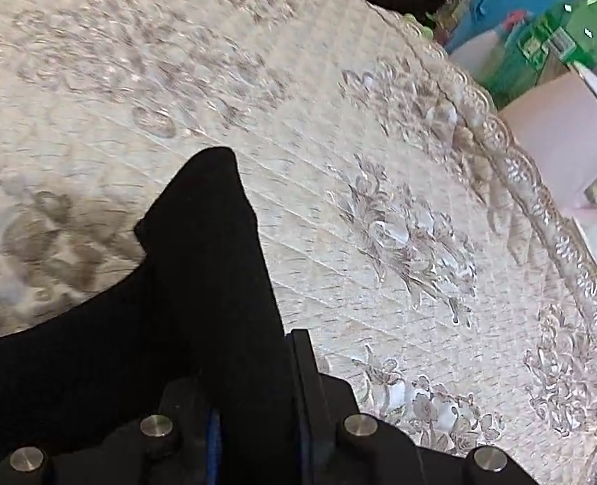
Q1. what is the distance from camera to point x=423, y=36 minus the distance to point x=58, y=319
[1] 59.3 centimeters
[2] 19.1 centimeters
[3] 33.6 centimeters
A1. 3

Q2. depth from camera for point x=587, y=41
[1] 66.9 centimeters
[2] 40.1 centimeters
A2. 2

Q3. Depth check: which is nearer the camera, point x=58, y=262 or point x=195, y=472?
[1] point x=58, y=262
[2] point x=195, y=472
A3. 2

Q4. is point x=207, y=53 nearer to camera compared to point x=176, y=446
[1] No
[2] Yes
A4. 1

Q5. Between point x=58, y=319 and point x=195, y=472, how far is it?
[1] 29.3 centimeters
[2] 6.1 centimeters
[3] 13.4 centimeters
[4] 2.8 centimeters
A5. 3

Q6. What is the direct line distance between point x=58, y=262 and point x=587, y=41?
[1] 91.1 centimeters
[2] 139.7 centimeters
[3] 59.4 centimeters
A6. 3

